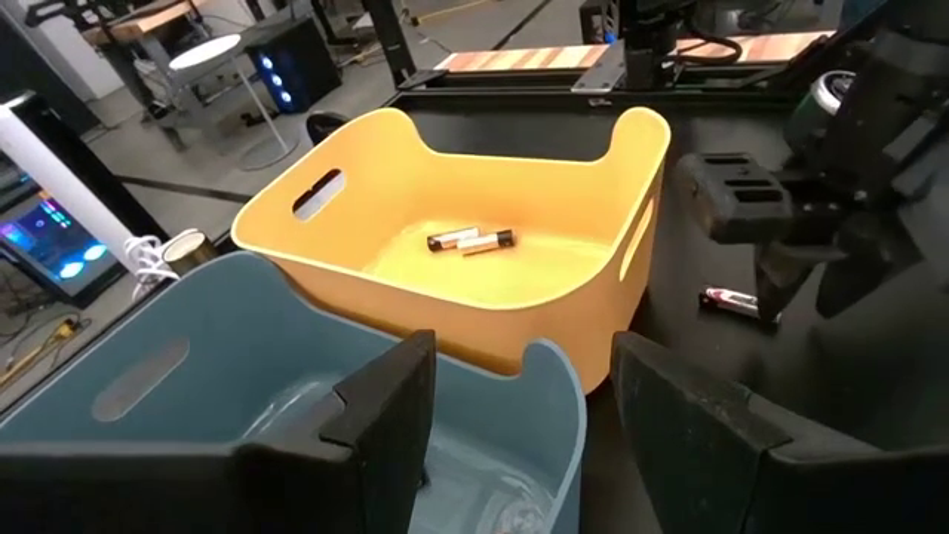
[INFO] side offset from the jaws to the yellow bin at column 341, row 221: 12.6 cm to the left
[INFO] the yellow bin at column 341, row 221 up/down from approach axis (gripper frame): 4.2 cm down
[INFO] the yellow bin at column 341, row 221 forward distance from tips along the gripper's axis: 29.5 cm
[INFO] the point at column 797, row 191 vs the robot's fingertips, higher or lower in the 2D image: higher
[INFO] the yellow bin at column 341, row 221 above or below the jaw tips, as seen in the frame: above
